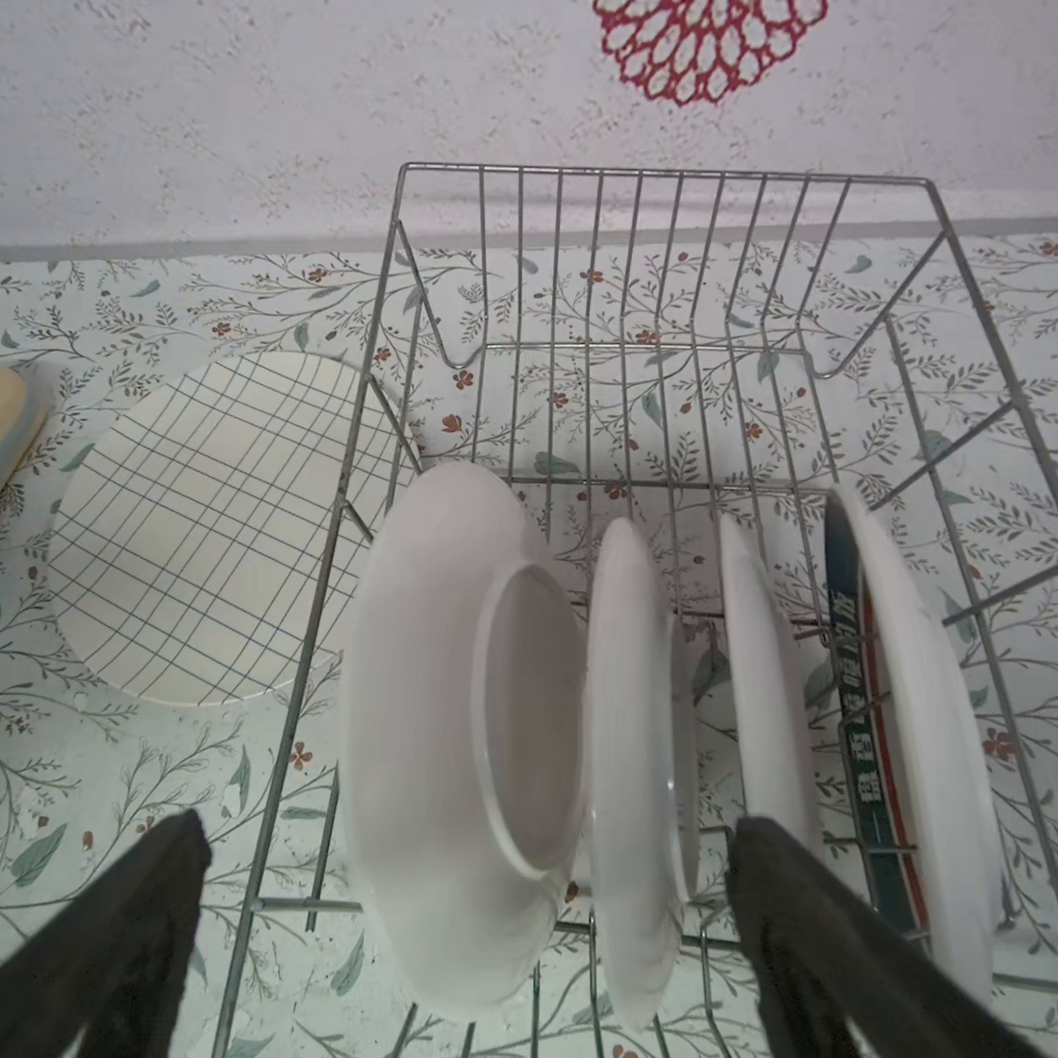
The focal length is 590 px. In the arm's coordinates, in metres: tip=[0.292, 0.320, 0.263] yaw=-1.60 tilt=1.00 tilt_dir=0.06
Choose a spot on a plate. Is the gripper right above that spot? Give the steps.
Plate: pixel (462, 670)
Going straight down, the gripper lands at: (512, 870)
Error right in the picture ≈ -0.013 m
Error up in the picture ≈ 0.054 m
Picture right, in the arm's axes = (cos(yaw), sin(yaw)) = (cos(-1.60), sin(-1.60)) = (-0.029, -1.000)
Picture up, in the arm's axes = (-sin(yaw), cos(yaw)) = (1.000, -0.029)
Move = error right · picture right + error up · picture up = -0.013 · (-0.029, -1.000) + 0.054 · (1.000, -0.029) = (0.054, 0.011) m
Target = tip + move = (0.292, 0.320) + (0.054, 0.011) = (0.346, 0.331) m
Distance to move = √(0.054² + 0.011²) = 0.055 m
Lined up (within 0.02 m)? 0.055 ≥ 0.02, so no
